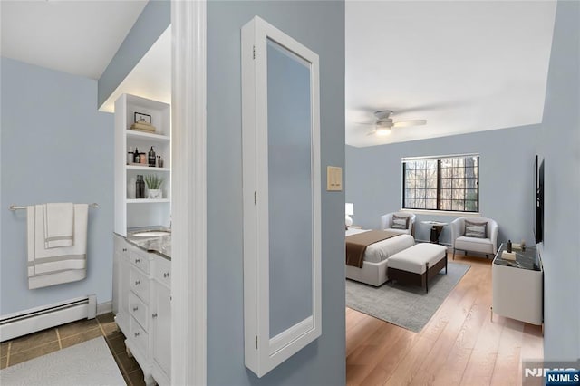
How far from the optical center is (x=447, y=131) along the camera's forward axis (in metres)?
5.40

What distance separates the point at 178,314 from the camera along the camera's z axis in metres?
0.89

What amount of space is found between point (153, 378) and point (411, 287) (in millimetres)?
3131

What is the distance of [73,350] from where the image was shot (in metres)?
2.19

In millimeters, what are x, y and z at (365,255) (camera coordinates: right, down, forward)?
(1058, 868, 3660)

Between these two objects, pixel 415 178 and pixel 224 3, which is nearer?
pixel 224 3

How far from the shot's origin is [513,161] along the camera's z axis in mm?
4949

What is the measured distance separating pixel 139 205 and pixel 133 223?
0.63 ft

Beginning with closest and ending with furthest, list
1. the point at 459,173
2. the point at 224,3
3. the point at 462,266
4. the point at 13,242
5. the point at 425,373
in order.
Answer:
1. the point at 224,3
2. the point at 425,373
3. the point at 13,242
4. the point at 462,266
5. the point at 459,173

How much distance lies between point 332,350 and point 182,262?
107cm

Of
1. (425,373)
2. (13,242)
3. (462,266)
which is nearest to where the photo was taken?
(425,373)

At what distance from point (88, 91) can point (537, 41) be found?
4280 mm

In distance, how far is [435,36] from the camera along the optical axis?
220 cm

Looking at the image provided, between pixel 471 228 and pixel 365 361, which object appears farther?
pixel 471 228

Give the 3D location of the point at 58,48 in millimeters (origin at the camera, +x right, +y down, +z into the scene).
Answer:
(-1959, -1223, 2215)

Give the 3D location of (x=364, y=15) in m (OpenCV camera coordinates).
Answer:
(0.56, -1.33, 1.96)

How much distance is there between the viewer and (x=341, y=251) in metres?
1.54

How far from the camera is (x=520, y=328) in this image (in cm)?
253

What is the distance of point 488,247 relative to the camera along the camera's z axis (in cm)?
470

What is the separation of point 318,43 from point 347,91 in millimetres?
2160

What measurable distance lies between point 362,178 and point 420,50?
16.4 feet

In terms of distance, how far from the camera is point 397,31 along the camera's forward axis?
2.14 metres

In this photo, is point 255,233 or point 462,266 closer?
point 255,233
